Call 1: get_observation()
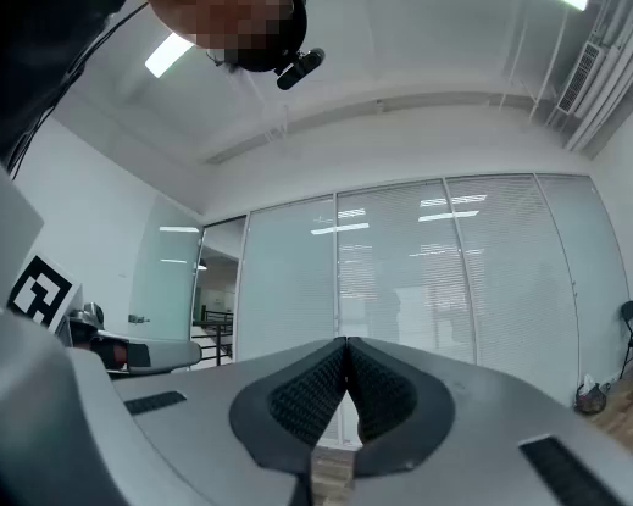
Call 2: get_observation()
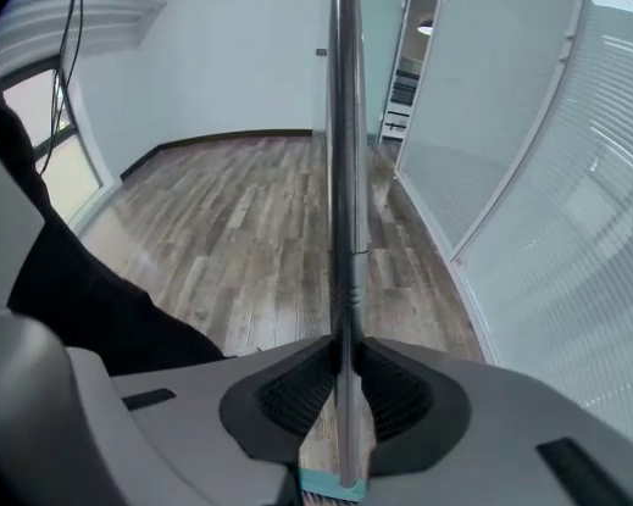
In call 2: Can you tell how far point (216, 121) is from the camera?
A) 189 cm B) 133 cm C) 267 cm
A) 189 cm

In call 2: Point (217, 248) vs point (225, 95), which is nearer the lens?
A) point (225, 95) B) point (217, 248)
B) point (217, 248)

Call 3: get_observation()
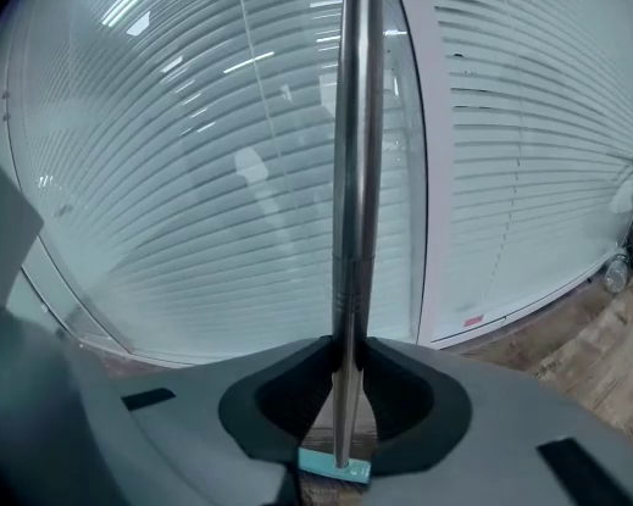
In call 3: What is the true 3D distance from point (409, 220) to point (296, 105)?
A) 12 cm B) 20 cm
B) 20 cm

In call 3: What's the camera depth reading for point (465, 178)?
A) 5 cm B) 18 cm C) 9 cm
B) 18 cm

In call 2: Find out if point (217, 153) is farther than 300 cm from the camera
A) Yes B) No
B) No

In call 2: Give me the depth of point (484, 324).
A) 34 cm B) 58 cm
B) 58 cm

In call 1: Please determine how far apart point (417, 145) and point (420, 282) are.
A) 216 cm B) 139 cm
B) 139 cm

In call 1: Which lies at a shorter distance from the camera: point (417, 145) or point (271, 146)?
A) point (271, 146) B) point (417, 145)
B) point (417, 145)

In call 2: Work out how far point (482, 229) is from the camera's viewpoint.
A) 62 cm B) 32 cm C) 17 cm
A) 62 cm

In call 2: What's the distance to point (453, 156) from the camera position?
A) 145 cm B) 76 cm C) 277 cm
B) 76 cm

